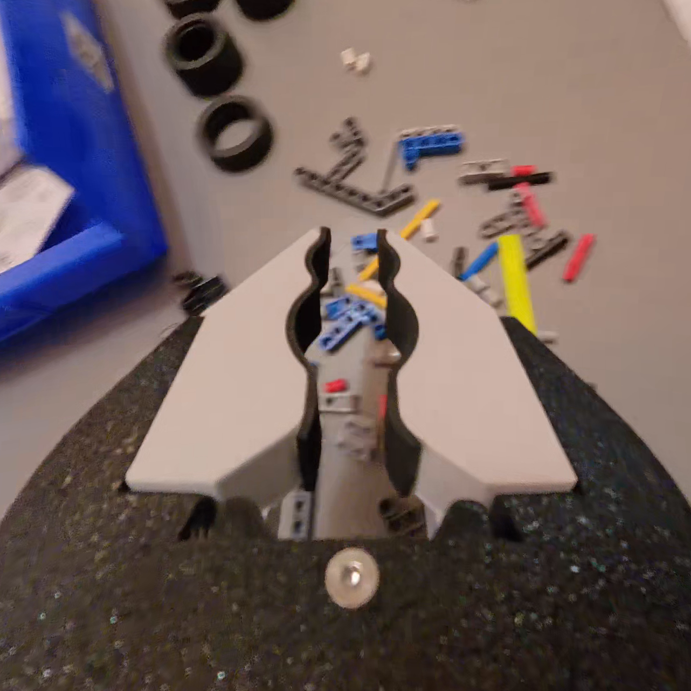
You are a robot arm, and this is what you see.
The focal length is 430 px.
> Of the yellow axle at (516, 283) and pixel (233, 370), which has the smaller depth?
Pixel (233, 370) is nearer.
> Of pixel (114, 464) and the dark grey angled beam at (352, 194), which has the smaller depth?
Pixel (114, 464) is nearer.
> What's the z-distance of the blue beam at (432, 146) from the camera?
I'd say 20.7 centimetres.
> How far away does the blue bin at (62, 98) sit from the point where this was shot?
It's about 17.9 centimetres away.
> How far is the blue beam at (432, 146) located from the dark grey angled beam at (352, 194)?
It comes to 4.7 centimetres.
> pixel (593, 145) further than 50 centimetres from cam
no
